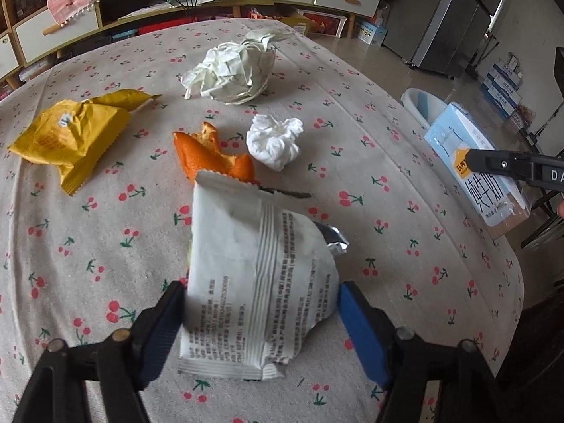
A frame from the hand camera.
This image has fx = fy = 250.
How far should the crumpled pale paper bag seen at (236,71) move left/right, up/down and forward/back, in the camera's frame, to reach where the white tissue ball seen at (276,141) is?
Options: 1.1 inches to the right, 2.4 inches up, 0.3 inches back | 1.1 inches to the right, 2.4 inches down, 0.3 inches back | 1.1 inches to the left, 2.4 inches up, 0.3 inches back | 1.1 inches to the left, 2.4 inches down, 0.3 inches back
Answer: 1.1 inches to the right, 2.4 inches down, 0.3 inches back
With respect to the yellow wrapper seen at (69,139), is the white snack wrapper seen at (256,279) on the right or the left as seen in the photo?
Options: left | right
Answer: right
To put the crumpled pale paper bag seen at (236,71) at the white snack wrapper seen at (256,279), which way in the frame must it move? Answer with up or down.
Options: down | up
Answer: down
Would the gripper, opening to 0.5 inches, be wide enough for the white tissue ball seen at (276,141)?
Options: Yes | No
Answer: No
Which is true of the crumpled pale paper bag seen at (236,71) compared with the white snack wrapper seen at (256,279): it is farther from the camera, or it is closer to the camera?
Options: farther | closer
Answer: farther
